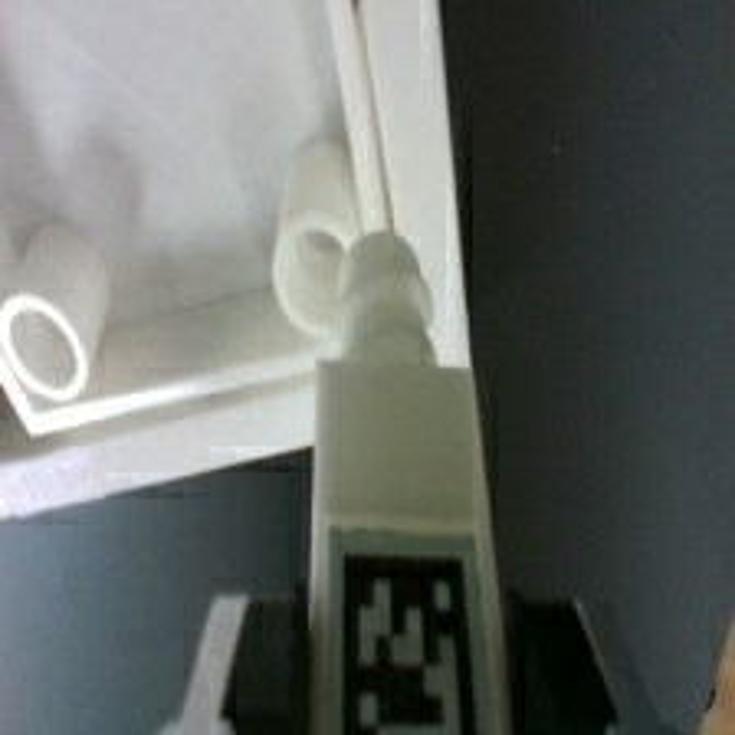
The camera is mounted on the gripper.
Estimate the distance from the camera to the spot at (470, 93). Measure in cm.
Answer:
Close to 19.0cm.
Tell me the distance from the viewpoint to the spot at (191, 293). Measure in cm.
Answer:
22.9cm from the camera.
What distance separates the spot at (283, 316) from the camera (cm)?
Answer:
It's roughly 21.7cm from the lens.
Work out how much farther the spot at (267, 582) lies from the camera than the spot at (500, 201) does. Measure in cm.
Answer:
12.2cm farther.
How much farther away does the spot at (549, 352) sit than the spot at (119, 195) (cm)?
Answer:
It's 3.2cm farther away.
